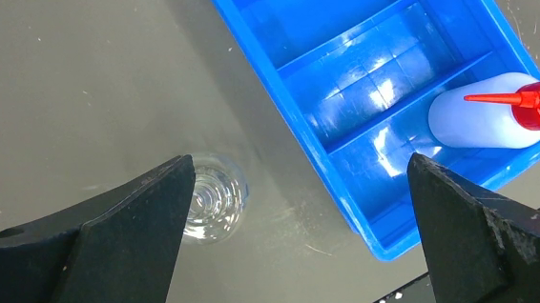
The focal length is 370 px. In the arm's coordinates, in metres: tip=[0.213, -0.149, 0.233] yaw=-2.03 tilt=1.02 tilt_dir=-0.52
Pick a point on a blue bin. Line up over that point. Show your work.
Blue bin: at (359, 11)
Going straight down, the gripper lands at: (280, 169)
Gap right in the picture: about 0.079 m
Gap up in the picture: about 0.160 m
Picture right, in the arm's axes = (cos(yaw), sin(yaw)) = (cos(-2.03), sin(-2.03)) = (-0.443, -0.896)
Picture up, in the arm's axes = (-sin(yaw), cos(yaw)) = (0.896, -0.443)
Move = gap right * picture right + gap up * picture up = 0.079 * (-0.443, -0.896) + 0.160 * (0.896, -0.443) = (0.108, -0.142) m
Target = tip + move = (0.213, -0.149) + (0.108, -0.142) = (0.321, -0.291) m
Distance to move = sqrt(0.108^2 + (-0.142)^2) = 0.178 m
Already lined up (within 0.02 m)? 0.178 >= 0.02, so no
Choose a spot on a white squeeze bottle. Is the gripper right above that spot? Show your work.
White squeeze bottle: at (468, 125)
Going straight down, the gripper lands at: (280, 169)
Gap right in the picture: about 0.151 m
Gap up in the picture: about 0.035 m
Picture right, in the arm's axes = (cos(yaw), sin(yaw)) = (cos(-2.03), sin(-2.03)) = (-0.443, -0.896)
Picture up, in the arm's axes = (-sin(yaw), cos(yaw)) = (0.896, -0.443)
Move = gap right * picture right + gap up * picture up = 0.151 * (-0.443, -0.896) + 0.035 * (0.896, -0.443) = (-0.036, -0.151) m
Target = tip + move = (0.213, -0.149) + (-0.036, -0.151) = (0.177, -0.300) m
Distance to move = sqrt((-0.036)^2 + (-0.151)^2) = 0.155 m
Lined up (within 0.02 m)? 0.155 >= 0.02, so no
